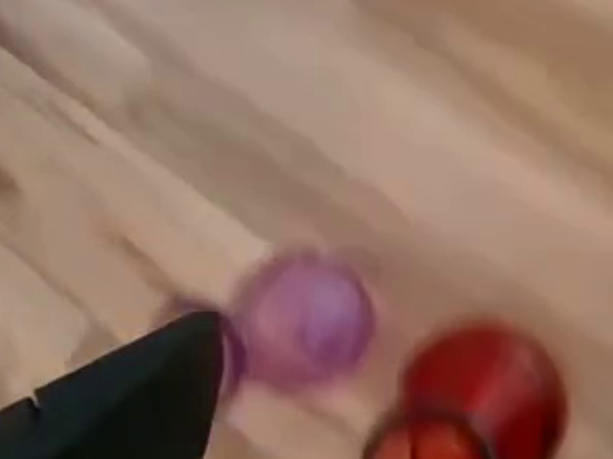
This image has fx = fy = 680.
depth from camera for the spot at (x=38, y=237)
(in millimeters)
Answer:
About 401 mm.
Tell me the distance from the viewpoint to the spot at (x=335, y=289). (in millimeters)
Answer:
Its depth is about 270 mm.
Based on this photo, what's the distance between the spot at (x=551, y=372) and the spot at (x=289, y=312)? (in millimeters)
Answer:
It comes to 114 mm.
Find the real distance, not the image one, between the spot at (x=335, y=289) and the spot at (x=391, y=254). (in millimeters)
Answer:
48 mm
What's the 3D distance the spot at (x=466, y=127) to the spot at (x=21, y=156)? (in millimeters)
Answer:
Around 257 mm, point to point.
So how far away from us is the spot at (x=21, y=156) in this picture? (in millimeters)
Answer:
405 mm.
